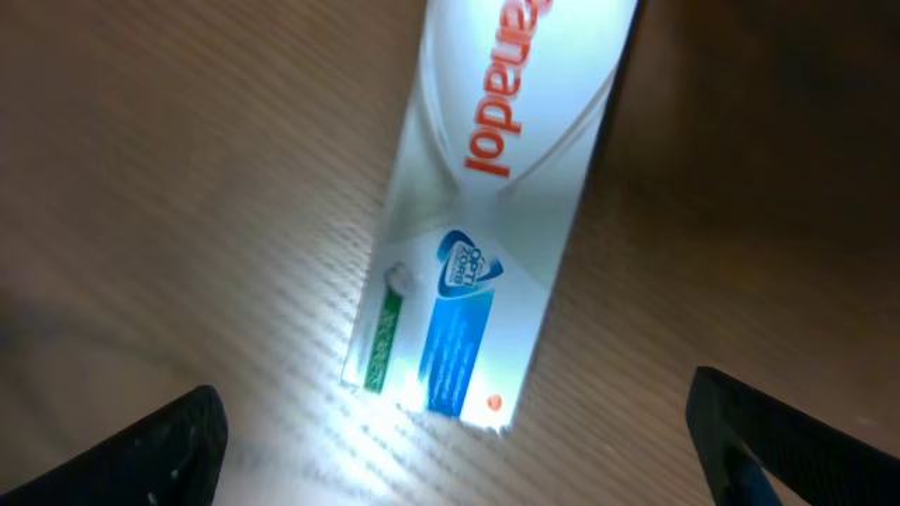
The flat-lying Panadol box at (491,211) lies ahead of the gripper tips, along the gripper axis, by 1.4 in.
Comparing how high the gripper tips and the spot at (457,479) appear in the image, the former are higher.
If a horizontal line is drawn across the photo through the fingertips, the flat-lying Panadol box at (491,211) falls above it.
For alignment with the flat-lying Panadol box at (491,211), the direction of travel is right.
